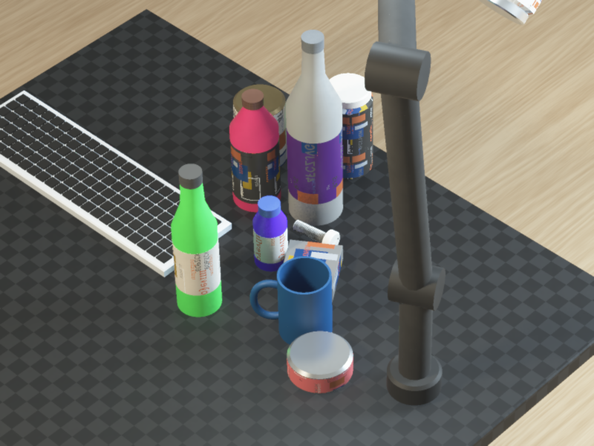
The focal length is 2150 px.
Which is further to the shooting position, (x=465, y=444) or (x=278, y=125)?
(x=278, y=125)

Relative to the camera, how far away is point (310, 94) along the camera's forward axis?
2.844 meters

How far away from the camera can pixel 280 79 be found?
4260mm

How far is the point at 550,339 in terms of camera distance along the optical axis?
2.812 meters

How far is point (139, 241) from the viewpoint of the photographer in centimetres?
294.0

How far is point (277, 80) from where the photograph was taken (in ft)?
13.971

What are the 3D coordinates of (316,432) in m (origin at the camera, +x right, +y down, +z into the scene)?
(0.025, 0.263, 2.702)

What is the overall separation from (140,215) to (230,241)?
0.132 meters

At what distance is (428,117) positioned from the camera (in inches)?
164.04

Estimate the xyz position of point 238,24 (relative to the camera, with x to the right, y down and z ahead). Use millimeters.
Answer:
(-119, -407, 4396)

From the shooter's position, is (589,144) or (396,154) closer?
(396,154)

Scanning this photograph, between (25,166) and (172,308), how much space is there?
351 millimetres

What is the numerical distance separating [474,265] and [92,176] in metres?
0.561

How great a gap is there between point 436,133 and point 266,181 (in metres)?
1.206

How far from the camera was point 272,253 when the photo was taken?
289.4 cm

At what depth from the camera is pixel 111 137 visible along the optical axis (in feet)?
10.271

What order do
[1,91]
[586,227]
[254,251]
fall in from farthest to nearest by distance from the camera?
1. [1,91]
2. [586,227]
3. [254,251]

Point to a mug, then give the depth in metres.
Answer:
(299,297), 2.747 metres
